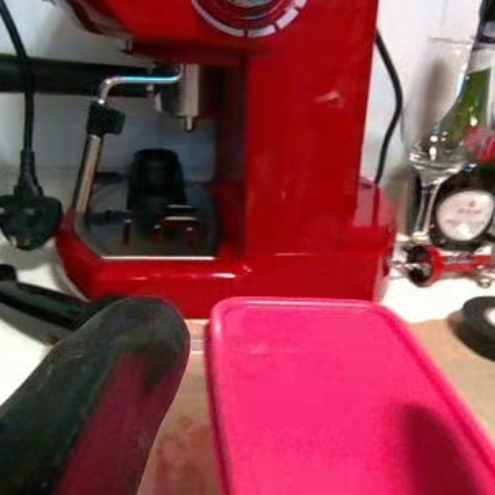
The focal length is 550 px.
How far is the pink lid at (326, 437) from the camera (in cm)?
13.5
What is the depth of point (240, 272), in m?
0.404
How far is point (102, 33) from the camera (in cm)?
34.5
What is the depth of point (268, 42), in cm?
33.6
